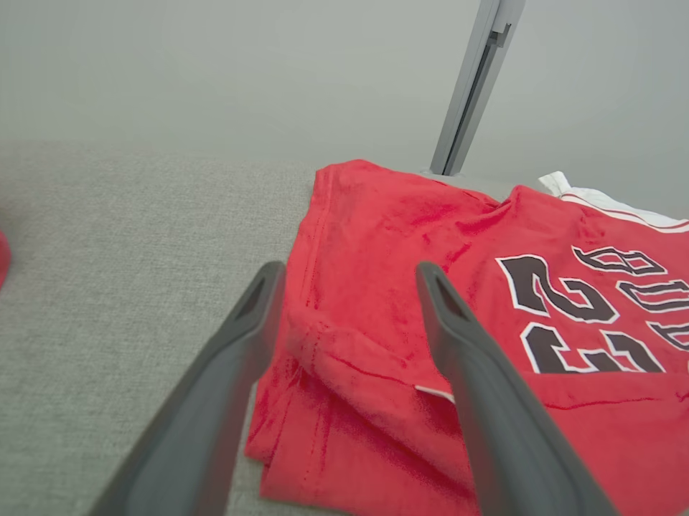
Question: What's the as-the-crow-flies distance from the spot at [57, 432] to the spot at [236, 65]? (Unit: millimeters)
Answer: About 565 millimeters, straight-line.

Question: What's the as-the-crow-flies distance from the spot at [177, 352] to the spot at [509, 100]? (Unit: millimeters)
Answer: About 651 millimeters, straight-line.

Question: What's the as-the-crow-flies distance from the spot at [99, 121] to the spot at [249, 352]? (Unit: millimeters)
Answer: About 711 millimeters, straight-line.

